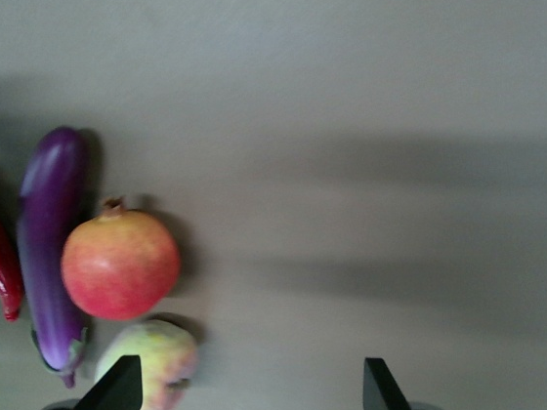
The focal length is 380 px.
how wide would u say the pomegranate is -> around 7.7 cm
How far does the peach lie from the point of view of this shot? -> around 28.3 cm
Q: distance between the pomegranate at pixel [120, 267] and the peach at pixel [151, 370]? -> around 9.3 cm
